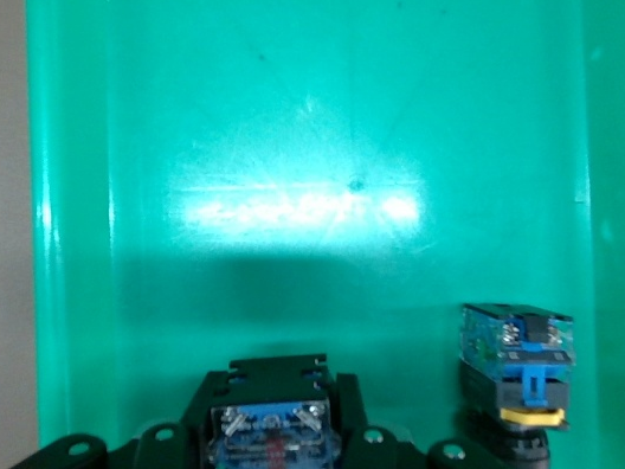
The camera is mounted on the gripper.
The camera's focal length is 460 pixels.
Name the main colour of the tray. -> The tray is mainly green, with a turquoise tint.
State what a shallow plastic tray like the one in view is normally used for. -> It is normally used for holding, sorting or carrying small items.
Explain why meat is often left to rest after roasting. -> Resting lets the juices settle so that less is lost when the meat is cut.
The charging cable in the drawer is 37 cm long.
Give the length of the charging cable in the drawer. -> 37 cm
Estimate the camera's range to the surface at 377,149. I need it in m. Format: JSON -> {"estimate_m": 0.201}
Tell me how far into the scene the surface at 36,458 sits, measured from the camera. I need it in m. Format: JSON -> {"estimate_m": 0.106}
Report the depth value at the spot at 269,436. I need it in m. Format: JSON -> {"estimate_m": 0.122}
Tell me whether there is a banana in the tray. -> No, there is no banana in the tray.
